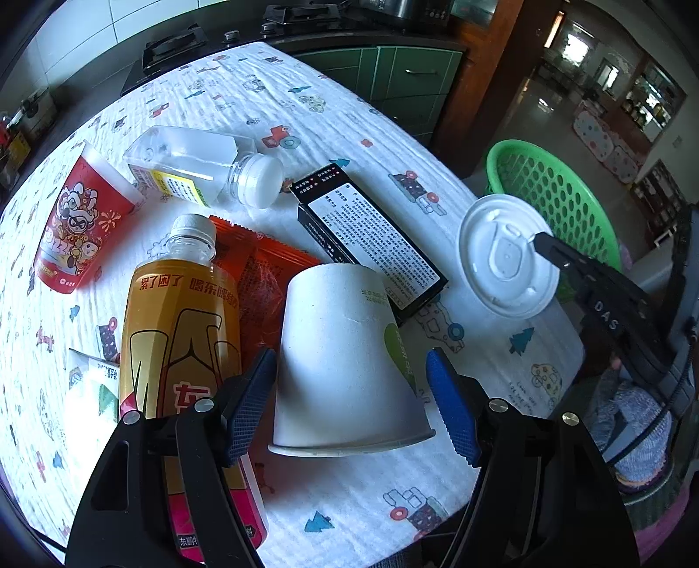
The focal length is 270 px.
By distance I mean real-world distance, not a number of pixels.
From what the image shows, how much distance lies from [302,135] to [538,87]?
5.174 metres

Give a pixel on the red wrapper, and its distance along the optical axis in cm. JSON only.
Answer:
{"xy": [262, 280], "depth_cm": 16.2}

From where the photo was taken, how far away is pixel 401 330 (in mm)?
168

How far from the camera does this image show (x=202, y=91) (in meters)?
0.279

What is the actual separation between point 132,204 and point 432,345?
0.854 ft

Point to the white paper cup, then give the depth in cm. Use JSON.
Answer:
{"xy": [345, 367], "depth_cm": 9.7}

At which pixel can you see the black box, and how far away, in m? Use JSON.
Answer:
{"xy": [371, 245], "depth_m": 0.169}

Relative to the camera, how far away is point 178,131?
0.181 metres

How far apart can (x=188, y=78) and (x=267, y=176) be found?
0.392 m

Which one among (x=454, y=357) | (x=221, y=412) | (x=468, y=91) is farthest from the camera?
(x=468, y=91)

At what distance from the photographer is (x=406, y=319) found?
15.4 centimetres

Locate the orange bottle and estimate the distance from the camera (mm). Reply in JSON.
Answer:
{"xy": [184, 332], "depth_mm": 93}

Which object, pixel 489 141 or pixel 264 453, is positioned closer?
pixel 264 453

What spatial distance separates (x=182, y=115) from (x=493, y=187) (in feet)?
1.303

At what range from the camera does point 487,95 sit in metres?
0.760

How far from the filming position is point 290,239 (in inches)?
7.33

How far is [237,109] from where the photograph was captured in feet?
0.838

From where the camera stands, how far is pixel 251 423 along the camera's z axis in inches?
3.26

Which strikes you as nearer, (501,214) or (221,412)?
(221,412)

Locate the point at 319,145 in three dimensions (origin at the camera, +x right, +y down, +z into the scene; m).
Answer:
(-0.031, -0.129, 0.232)

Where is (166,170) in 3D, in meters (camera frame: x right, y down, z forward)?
(-0.145, -0.087, 0.161)
